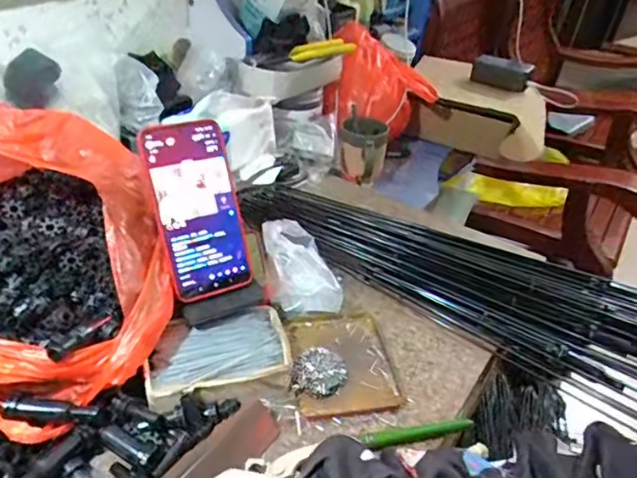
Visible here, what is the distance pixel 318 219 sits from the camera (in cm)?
66.4

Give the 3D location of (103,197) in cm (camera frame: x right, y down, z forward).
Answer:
(-19.1, -3.7, 44.5)

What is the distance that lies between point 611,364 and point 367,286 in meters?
0.27

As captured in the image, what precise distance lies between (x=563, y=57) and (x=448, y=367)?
2.04 m

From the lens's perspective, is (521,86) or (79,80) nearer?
(79,80)

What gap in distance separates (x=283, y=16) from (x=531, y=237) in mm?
1138

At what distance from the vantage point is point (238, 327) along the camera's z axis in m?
0.49

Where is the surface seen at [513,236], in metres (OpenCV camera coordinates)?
(0.623, -0.007, 1.593)

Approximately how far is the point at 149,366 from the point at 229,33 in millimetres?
586

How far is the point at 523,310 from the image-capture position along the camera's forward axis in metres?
0.56

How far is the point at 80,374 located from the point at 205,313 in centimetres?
12.1

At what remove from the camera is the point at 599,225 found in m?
1.49

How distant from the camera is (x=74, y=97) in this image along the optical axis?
0.63 m

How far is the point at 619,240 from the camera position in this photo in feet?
5.28

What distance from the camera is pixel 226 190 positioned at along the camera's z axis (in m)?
0.48

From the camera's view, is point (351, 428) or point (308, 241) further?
point (308, 241)

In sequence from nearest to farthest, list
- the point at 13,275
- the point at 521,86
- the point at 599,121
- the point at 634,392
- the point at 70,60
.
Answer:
1. the point at 13,275
2. the point at 634,392
3. the point at 70,60
4. the point at 521,86
5. the point at 599,121

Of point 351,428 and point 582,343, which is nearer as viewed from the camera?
point 351,428

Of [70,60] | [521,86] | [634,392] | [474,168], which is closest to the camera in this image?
[634,392]

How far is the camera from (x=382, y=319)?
559mm

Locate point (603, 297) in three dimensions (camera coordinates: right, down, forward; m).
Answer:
(0.330, 0.067, 0.579)

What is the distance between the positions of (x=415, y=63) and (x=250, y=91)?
0.68 meters

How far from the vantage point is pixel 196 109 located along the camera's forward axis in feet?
2.30
